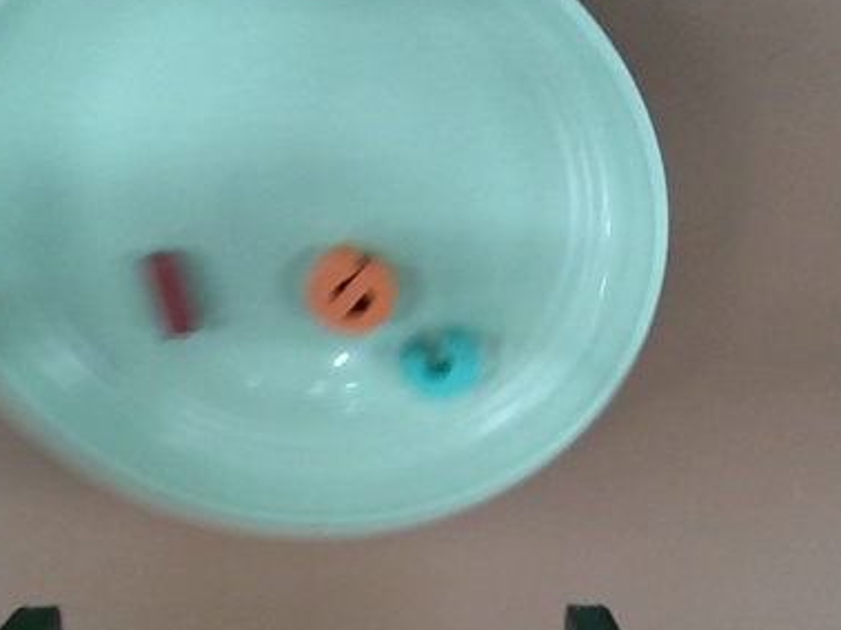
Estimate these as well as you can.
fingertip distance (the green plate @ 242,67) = 5.3 inches.
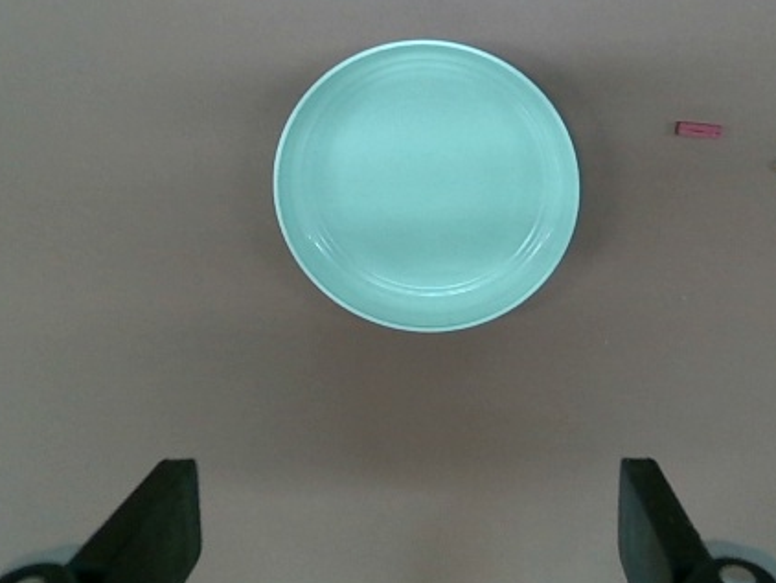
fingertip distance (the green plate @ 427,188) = 12.8 inches.
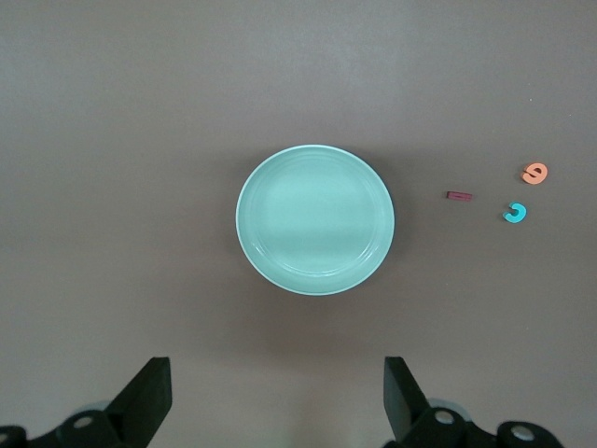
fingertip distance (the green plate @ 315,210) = 12.4 inches.
